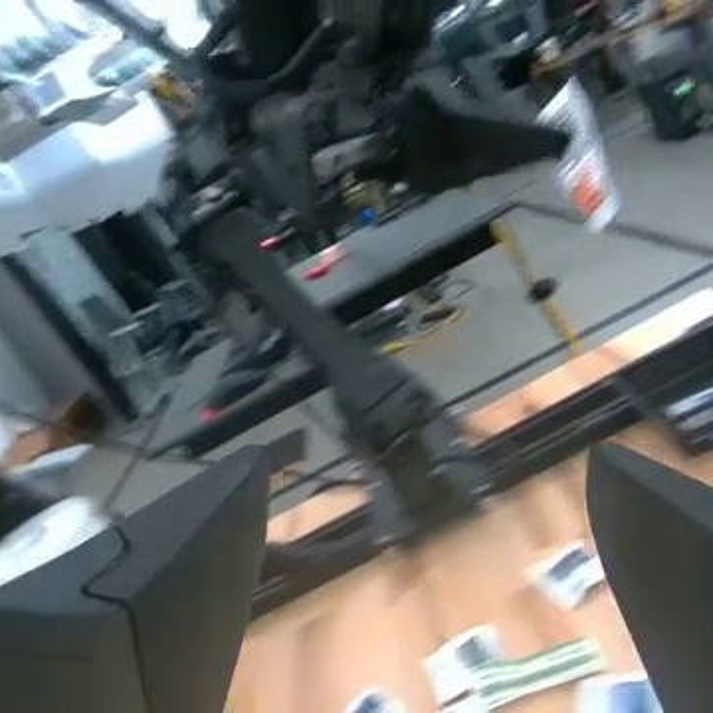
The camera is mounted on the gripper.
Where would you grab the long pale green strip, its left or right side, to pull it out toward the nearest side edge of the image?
Right
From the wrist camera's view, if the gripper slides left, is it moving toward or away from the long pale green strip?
Away from
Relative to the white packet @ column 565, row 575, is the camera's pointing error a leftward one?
Yes
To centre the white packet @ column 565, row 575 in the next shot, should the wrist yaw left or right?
Right
